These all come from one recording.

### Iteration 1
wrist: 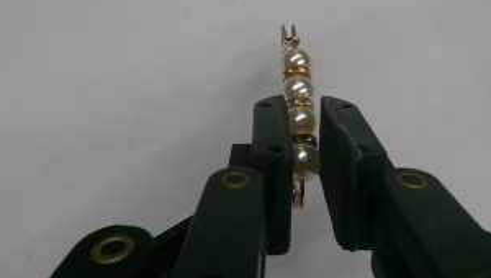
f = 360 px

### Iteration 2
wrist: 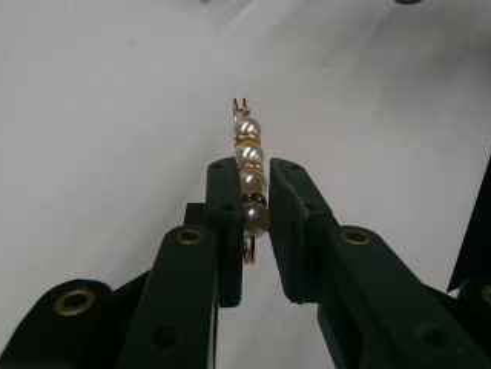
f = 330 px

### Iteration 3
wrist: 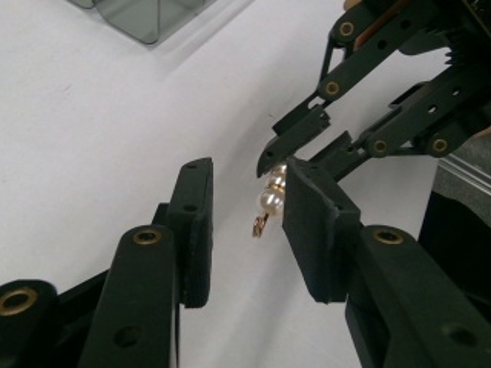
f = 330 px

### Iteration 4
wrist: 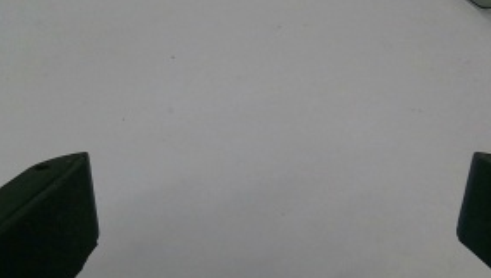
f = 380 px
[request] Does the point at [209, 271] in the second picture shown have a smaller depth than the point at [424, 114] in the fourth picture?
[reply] yes
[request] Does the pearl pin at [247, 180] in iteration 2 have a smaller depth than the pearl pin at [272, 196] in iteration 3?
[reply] yes
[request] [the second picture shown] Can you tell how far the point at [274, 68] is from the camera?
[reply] roughly 233 mm
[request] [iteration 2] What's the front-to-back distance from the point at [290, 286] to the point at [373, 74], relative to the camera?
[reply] roughly 156 mm
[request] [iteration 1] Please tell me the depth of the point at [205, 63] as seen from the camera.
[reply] roughly 161 mm
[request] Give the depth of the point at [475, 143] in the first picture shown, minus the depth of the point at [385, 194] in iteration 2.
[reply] -50 mm
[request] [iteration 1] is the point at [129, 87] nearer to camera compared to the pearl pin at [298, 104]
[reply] no
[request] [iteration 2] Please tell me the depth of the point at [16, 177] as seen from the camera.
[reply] roughly 175 mm
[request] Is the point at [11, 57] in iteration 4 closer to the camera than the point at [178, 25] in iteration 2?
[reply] yes
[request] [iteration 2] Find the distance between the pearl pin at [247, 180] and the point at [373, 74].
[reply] roughly 189 mm
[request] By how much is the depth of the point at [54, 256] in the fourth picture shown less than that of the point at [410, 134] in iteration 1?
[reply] 79 mm
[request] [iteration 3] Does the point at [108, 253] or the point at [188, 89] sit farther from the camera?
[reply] the point at [188, 89]
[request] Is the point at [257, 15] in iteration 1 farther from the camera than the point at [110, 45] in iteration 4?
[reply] no
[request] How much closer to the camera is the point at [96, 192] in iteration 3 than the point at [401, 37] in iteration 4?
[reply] 85 mm
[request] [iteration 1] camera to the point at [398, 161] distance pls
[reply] roughly 147 mm
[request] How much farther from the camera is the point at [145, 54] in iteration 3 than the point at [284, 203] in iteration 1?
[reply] 164 mm
